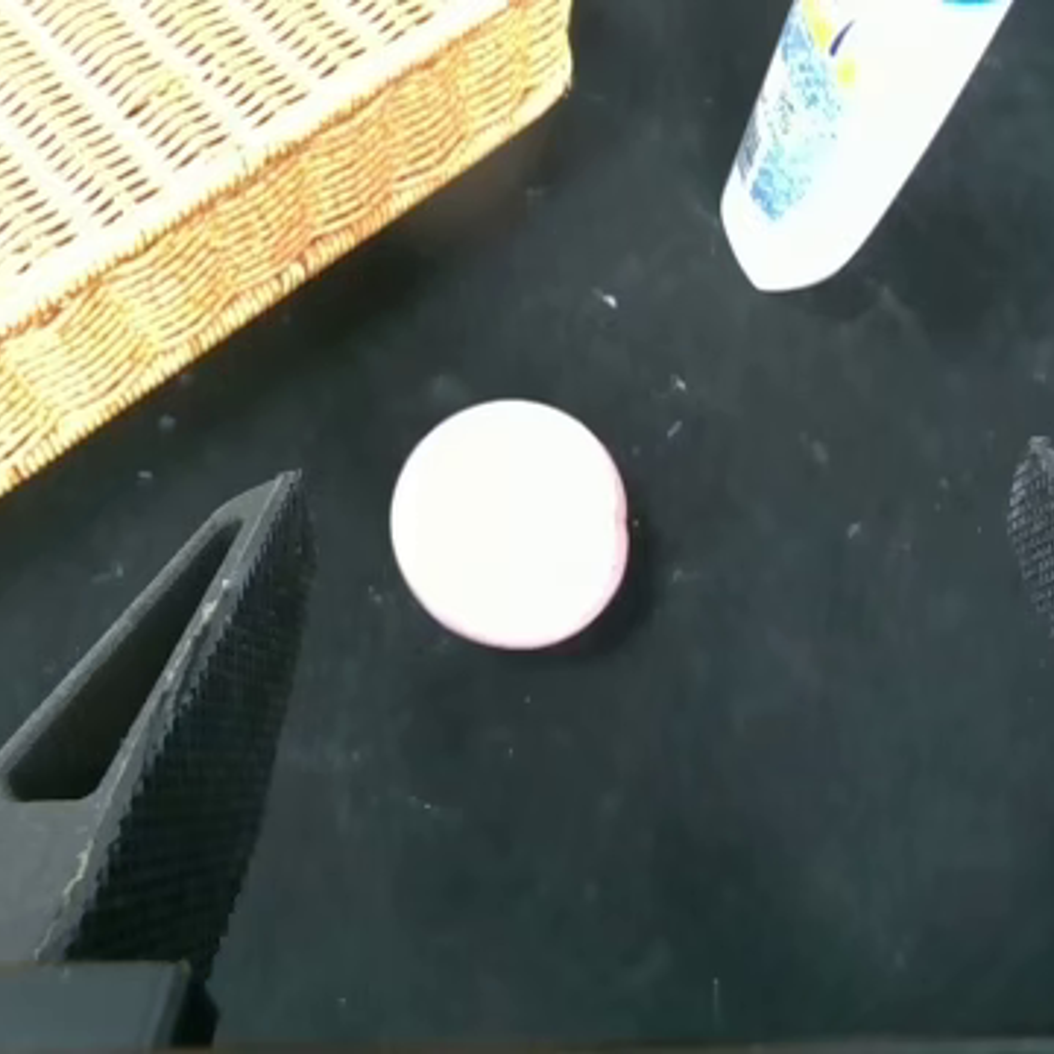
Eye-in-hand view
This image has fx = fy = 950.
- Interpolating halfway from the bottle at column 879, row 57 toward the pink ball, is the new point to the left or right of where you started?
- Left.
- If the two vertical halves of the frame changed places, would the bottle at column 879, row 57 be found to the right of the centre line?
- No.
